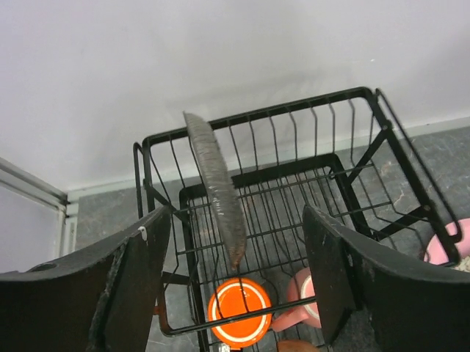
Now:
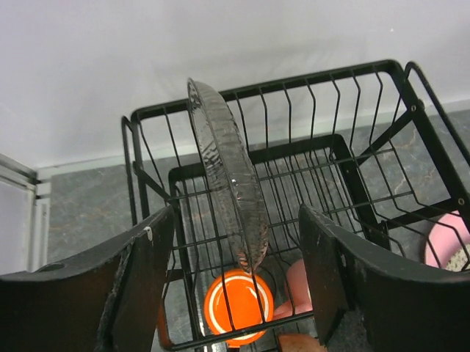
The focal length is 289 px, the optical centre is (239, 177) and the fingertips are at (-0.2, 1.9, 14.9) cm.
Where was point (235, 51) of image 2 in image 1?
[233, 85]
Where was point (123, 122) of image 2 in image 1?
[134, 147]
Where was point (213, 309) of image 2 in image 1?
[215, 312]
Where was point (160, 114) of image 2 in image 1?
[166, 140]
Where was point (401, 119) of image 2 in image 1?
[377, 138]
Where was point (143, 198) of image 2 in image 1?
[151, 209]
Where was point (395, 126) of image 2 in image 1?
[374, 144]
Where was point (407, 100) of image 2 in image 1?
[380, 121]
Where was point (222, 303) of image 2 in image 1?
[223, 307]
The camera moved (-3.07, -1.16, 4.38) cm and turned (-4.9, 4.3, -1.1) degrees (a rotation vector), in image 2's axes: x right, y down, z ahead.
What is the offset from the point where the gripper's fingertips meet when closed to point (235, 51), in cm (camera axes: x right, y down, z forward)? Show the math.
Same point in image 1: (233, 85)
Lens distortion: small
With the camera's turn undone = (233, 85) rotated by (4.9, -4.3, 1.1) degrees = (213, 56)
Shift in x = 213 - 235 = -22 px
Pixels from centre = 213 - 239 = -26 px
Depth = (focal length * move right - pixels from centre * move ahead) / shift = (289 * (-3.07) - (-26) * 4.38) / (-22) = (-887.23 - (-113.88)) / (-22) = -773.35 / (-22) = 35.2 cm
Right of the camera = (x - centre x) * depth / focal length = (235 - 239) * 35.2 / 289 = -0.5 cm
Down from the camera = (y - centre y) * depth / focal length = (51 - 177) * 35.2 / 289 = -15.3 cm
Offset = (right, down, depth) - fingertips = (-0.5, -15.3, 35.2) - (-0.2, 1.9, 14.9) = (-0.3, -17.2, 20.3) cm
Is that point where the fingertips would close? no
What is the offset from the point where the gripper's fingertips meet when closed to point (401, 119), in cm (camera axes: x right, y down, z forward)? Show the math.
Same point in image 1: (377, 138)
Lens distortion: small
With the camera's turn undone = (377, 138) rotated by (4.9, -4.3, 1.1) degrees = (354, 117)
Shift in x = 354 - 401 = -47 px
Pixels from centre = 354 - 239 = 115 px
Depth = (focal length * move right - pixels from centre * move ahead) / shift = (289 * (-3.07) - 115 * 4.38) / (-47) = (-887.23 - 503.7) / (-47) = -1390.93 / (-47) = 29.6 cm
Right of the camera: about 16.8 cm
Down from the camera: about -6.0 cm
Offset = (right, down, depth) - fingertips = (16.8, -6.0, 29.6) - (-0.2, 1.9, 14.9) = (17.0, -7.9, 14.7) cm
Is that point where the fingertips would close? no
